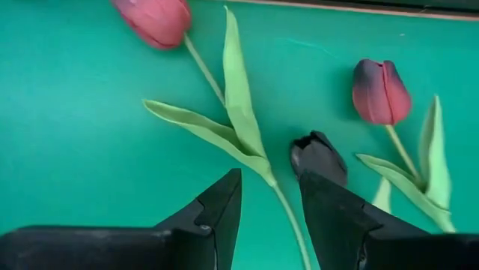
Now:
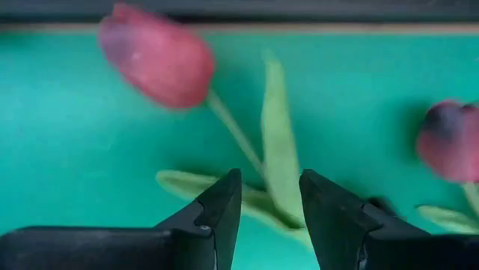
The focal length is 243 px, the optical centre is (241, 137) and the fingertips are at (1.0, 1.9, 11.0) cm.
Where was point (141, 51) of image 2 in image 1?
out of view
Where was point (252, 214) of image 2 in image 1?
[215, 141]
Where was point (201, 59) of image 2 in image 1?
[180, 5]
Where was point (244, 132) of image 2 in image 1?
[211, 74]
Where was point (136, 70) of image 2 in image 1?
[130, 6]
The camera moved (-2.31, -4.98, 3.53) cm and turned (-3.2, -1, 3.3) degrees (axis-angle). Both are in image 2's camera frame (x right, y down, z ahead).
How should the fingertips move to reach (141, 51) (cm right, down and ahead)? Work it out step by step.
Match in image 1: out of view, so can't triangulate
Depth by eye: about 9.0 cm
Right of the camera = (x - centre x) * depth / focal length = (141 - 241) * 9.0 / 243 = -3.7 cm
Down from the camera = (y - centre y) * depth / focal length = (51 - 137) * 9.0 / 243 = -3.2 cm
Offset = (right, down, depth) - fingertips = (-3.7, -3.2, 9.0) - (1.0, 1.9, 11.0) = (-4.7, -5.1, -2.0) cm
Would the fingertips close on that exact spot? no
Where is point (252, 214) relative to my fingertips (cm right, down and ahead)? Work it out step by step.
Match in image 1: (215, 141)
Lens distortion: small
With the camera's turn undone = (215, 141) rotated by (3.2, 1, -3.3) degrees = (219, 129)
Disparity in y = 129 - 214 = -85 px
Pixels from centre = 129 - 137 = -8 px
Depth = (focal length * move down - pixels from centre * move ahead) / disparity = (243 * (-4.98) - (-8) * 3.53) / (-85) = (-1210.14 - (-28.24)) / (-85) = -1181.9 / (-85) = 13.9 cm
Right of the camera = (x - centre x) * depth / focal length = (252 - 241) * 13.9 / 243 = 0.6 cm
Down from the camera = (y - centre y) * depth / focal length = (214 - 137) * 13.9 / 243 = 4.4 cm
Offset = (right, down, depth) - fingertips = (0.6, 4.4, 13.9) - (1.0, 1.9, 11.0) = (-0.4, 2.5, 2.9) cm
Would the fingertips close on that exact spot? no
